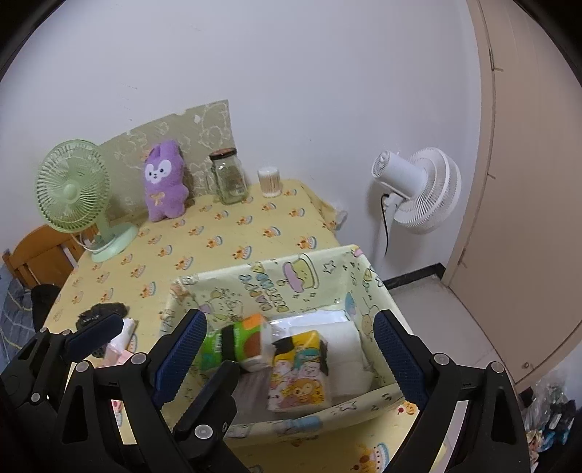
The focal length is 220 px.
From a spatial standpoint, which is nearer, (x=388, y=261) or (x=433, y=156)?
(x=433, y=156)

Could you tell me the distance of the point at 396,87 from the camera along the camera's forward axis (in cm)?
54.4

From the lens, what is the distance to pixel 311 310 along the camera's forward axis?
0.841 ft

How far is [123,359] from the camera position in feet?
0.72

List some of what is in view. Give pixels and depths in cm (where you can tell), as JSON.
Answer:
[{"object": "purple plush toy", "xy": [164, 181], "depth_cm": 50.9}, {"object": "door", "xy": [527, 181]}, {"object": "cotton-swab tub", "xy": [270, 181], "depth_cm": 55.5}, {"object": "glass jar", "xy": [229, 176]}, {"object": "green desk fan", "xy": [76, 196]}, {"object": "white floor fan", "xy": [418, 189], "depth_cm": 56.1}]

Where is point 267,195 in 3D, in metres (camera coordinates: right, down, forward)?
(-0.058, -0.147, 0.582)

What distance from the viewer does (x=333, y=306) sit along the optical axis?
0.26m

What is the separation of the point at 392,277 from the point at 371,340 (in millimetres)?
1040

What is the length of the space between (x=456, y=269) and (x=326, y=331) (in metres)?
1.22

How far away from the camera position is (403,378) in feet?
0.24

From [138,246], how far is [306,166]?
544mm

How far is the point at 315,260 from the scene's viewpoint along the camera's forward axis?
0.22m

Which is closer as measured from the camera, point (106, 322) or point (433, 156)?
point (106, 322)

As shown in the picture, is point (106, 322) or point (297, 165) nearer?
point (106, 322)

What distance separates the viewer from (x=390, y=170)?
0.54 metres

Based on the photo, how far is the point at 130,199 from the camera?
0.60 metres

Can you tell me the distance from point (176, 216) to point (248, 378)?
508 millimetres

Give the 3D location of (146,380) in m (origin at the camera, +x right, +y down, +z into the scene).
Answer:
(-0.053, 0.048, 0.060)
